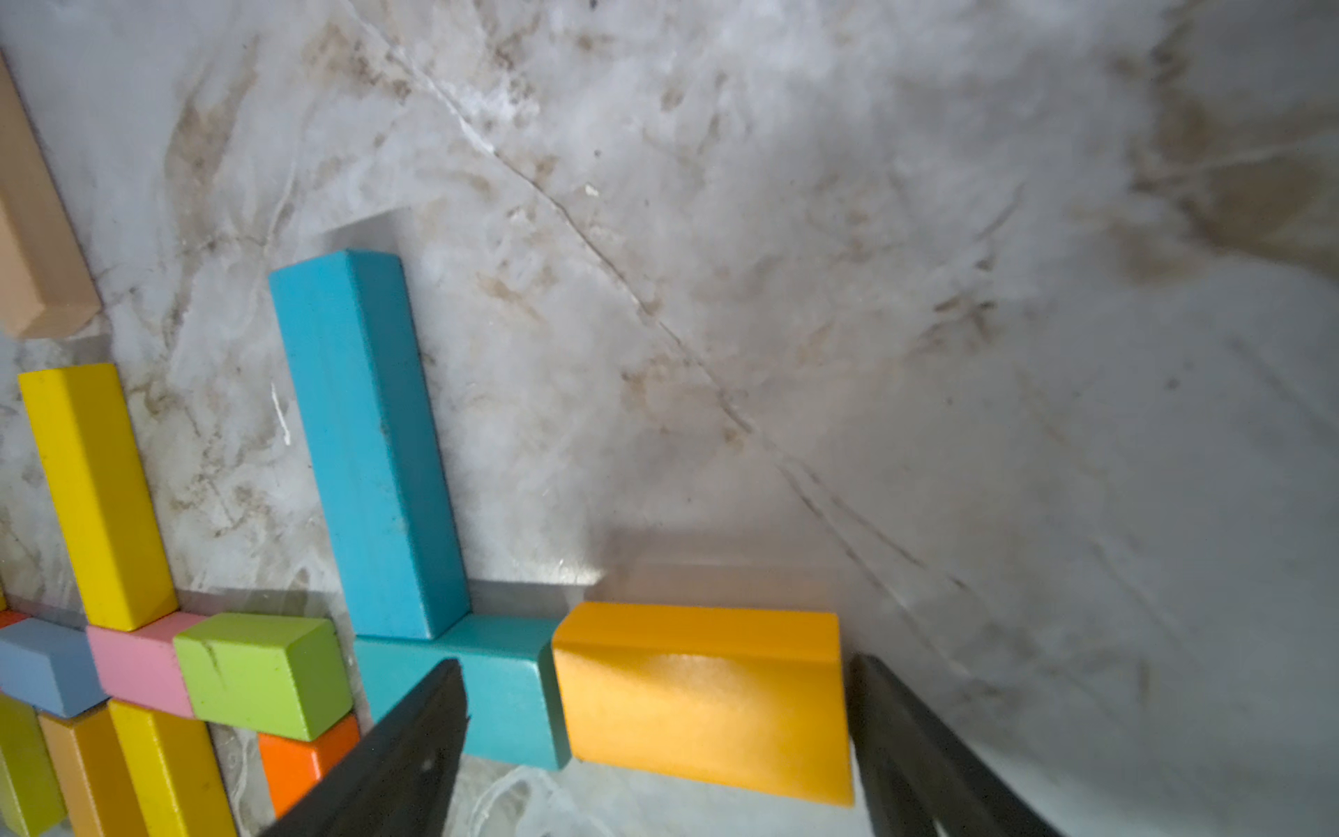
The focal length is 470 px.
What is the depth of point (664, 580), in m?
0.108
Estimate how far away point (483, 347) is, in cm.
11.3
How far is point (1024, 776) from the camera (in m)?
0.089
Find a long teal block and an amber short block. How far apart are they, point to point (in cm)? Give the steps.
Long teal block: pixel (341, 298), depth ≈ 10.7 cm
Amber short block: pixel (699, 692), depth ≈ 9.2 cm
Gap in the image plane ≈ 11.0 cm
Depth gap = 10.7 - 9.2 = 1.5 cm
Total distance = sqrt(gap in the image plane^2 + depth gap^2) = sqrt(11.0^2 + 1.5^2) = 11.1 cm
